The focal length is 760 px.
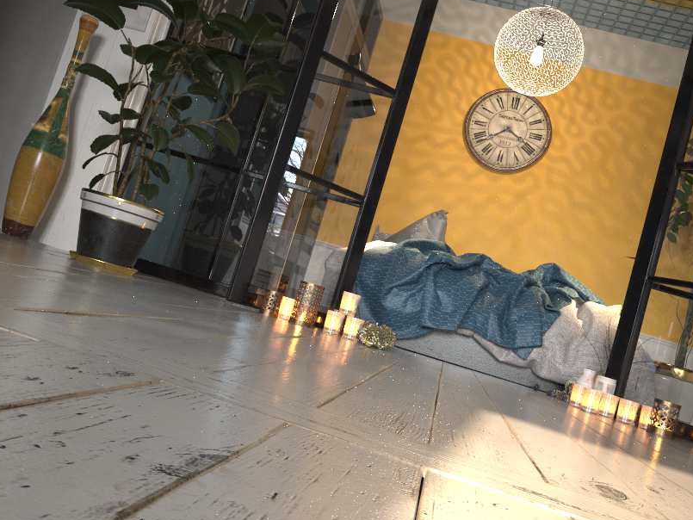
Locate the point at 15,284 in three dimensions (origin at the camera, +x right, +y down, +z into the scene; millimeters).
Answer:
(-642, 47, 1483)

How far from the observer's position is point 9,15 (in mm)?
4382

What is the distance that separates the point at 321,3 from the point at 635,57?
12.7ft

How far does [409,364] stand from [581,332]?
61.7 inches

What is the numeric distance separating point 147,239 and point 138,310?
1605 mm

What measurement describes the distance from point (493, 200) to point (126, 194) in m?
3.37

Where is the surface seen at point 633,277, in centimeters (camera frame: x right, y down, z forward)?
(135, 8, 358)

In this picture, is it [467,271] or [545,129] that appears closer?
[467,271]

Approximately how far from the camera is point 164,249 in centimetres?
389

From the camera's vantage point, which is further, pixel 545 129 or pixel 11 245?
pixel 545 129

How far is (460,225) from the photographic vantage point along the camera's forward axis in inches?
250

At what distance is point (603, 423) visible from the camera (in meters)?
2.81

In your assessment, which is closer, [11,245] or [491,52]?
[11,245]

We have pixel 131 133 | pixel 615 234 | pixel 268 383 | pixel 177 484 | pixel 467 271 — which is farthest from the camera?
pixel 615 234

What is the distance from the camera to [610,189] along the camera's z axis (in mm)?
6224

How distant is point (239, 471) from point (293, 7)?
3.65 meters

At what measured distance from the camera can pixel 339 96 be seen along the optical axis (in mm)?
3555

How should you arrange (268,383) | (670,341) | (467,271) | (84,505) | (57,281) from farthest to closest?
(467,271)
(670,341)
(57,281)
(268,383)
(84,505)

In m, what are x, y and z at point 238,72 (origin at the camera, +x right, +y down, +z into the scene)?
(-0.49, -0.86, 3.46)

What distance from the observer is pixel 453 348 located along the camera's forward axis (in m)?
4.14

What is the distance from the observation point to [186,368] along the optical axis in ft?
3.41

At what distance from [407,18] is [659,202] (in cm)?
150

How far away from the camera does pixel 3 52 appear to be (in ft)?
14.3
